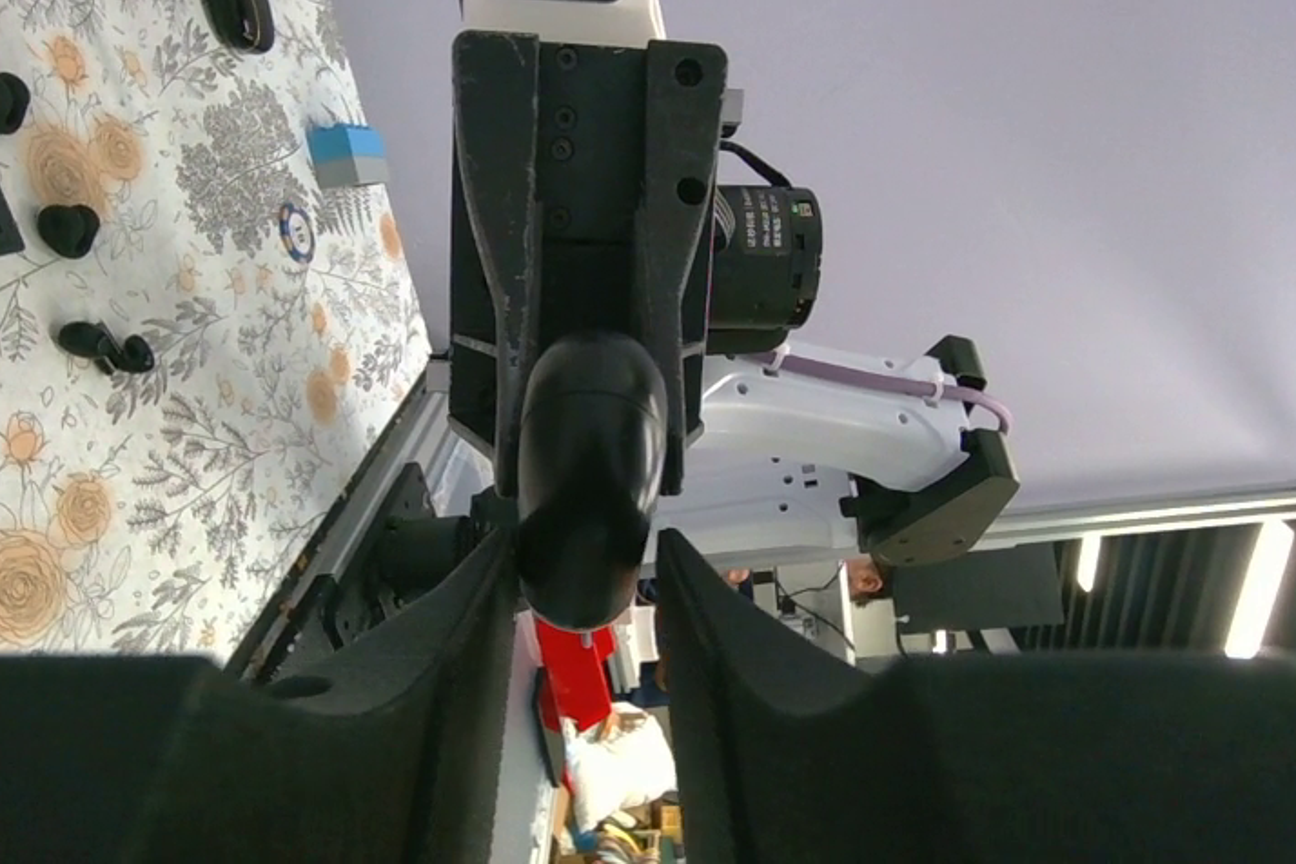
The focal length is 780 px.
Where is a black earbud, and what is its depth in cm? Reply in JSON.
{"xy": [86, 338], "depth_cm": 31.8}
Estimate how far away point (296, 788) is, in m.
0.041
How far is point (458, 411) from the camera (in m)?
0.209
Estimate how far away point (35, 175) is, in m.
0.315
